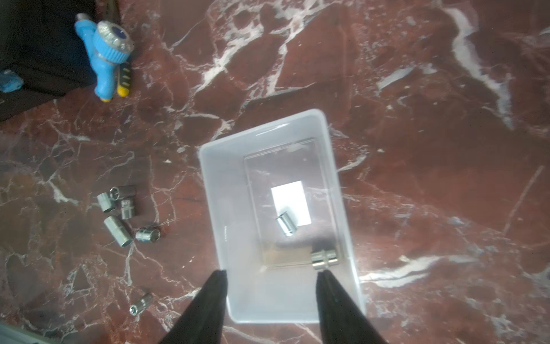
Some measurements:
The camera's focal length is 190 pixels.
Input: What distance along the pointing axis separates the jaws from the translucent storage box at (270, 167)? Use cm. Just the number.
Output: 14.0
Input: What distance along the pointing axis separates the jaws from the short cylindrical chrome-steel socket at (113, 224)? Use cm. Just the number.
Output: 15.8
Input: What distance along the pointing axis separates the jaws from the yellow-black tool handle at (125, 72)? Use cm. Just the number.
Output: 24.1
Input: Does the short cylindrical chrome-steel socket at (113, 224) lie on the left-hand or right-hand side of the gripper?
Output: left
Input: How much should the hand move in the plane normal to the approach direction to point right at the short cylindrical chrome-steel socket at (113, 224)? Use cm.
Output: left by 23.4, down by 10.8
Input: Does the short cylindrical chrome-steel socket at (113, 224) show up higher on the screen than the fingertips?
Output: yes
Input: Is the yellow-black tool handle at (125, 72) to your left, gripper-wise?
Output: yes
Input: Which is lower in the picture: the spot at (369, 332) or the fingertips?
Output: the spot at (369, 332)
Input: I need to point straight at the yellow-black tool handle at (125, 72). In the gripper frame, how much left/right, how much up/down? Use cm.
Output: left by 21.0, up by 8.0
